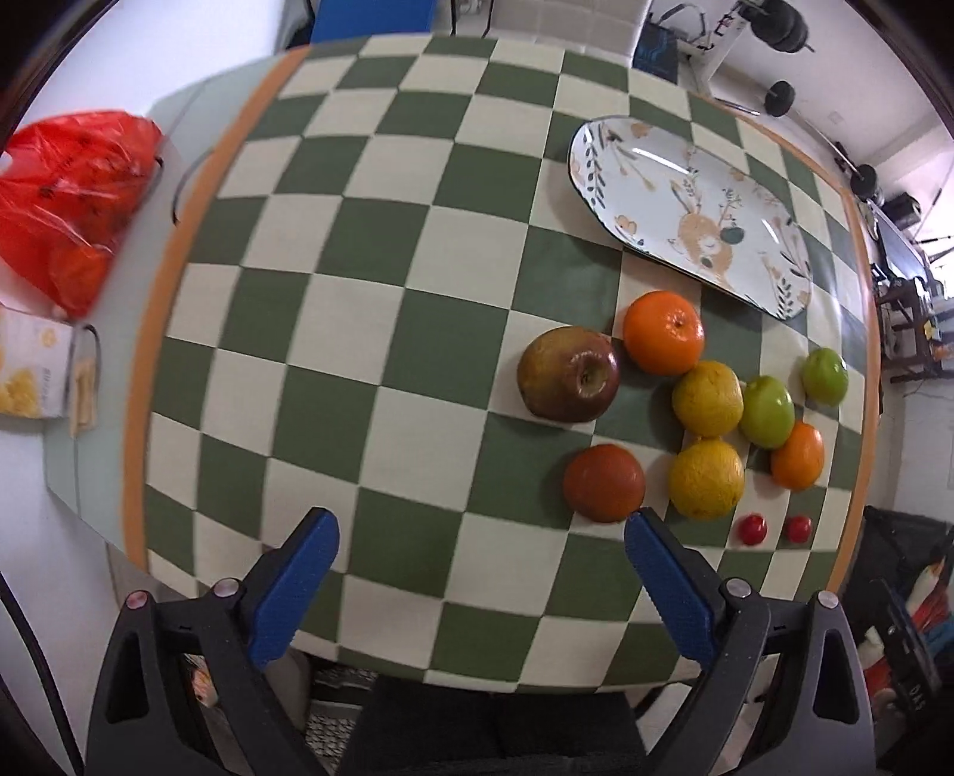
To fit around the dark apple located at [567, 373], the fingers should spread 0.063 metres.
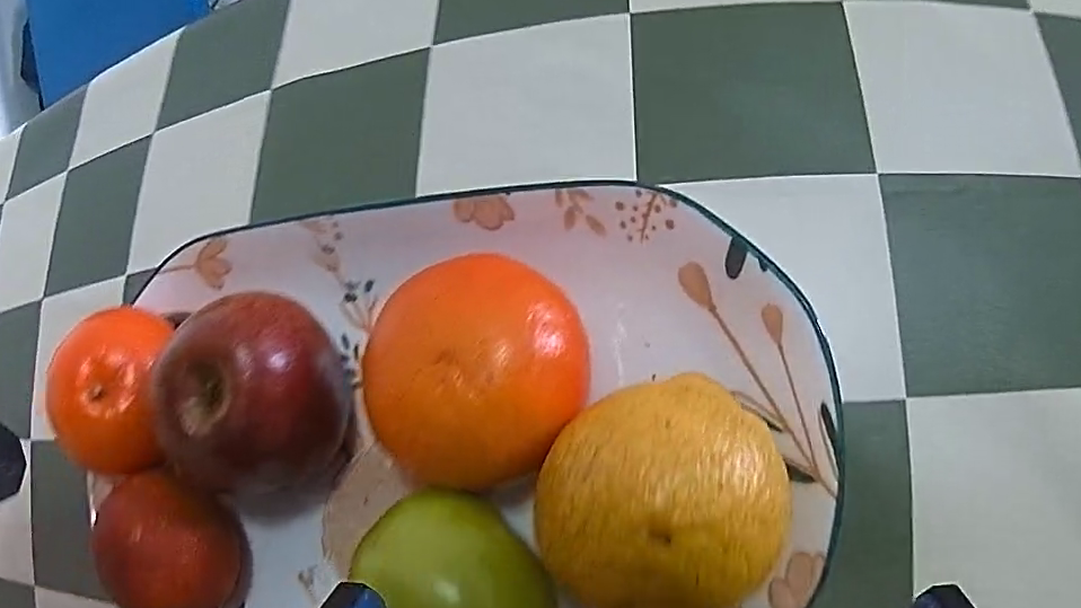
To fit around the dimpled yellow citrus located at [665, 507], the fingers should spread 0.055 metres.
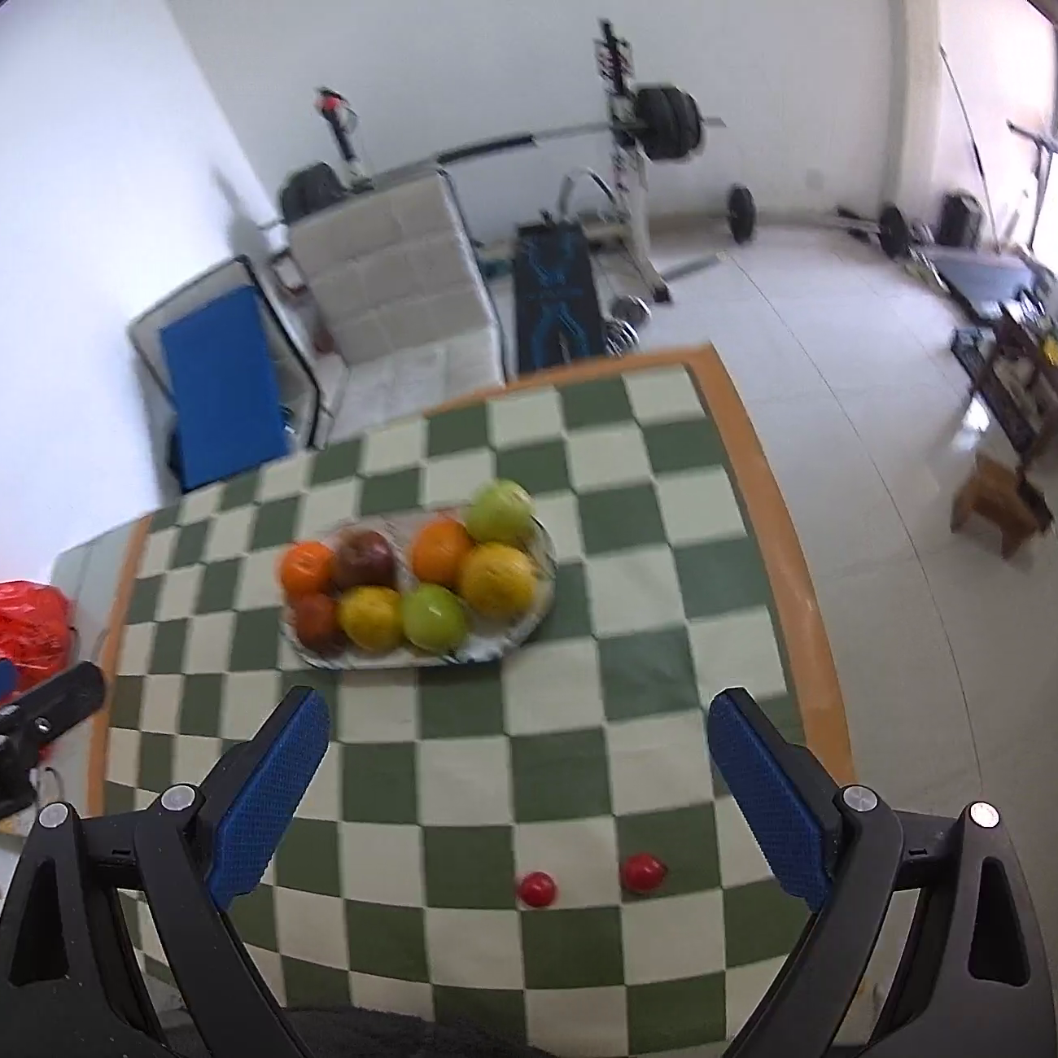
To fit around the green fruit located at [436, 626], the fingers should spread 0.053 metres.
